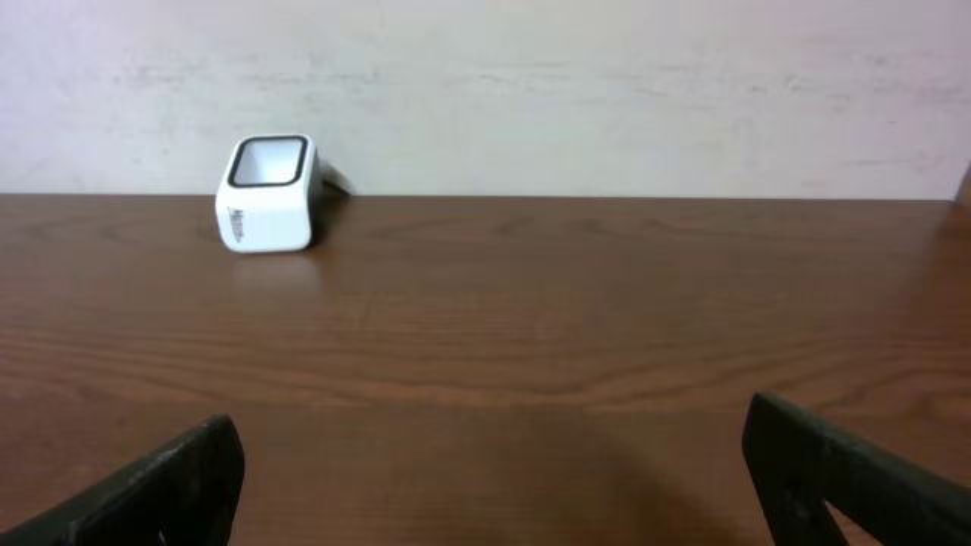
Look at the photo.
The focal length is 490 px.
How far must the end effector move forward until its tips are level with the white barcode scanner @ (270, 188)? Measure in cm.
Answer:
38.5 cm
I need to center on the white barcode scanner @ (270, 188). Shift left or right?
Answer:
left
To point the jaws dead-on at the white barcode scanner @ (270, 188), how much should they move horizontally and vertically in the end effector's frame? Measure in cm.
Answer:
20.3 cm left, 5.2 cm down
